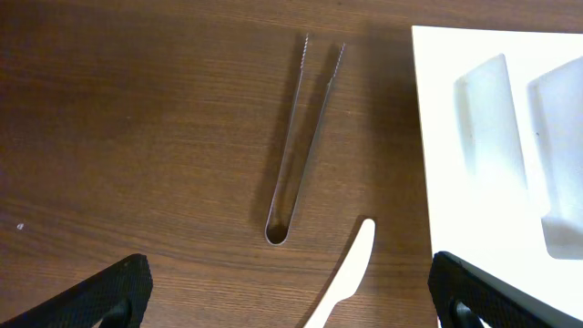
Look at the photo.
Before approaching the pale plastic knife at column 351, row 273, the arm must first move 2.2 inches to the right and 5.5 inches down.
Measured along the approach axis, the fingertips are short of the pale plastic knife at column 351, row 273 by 5.2 inches.
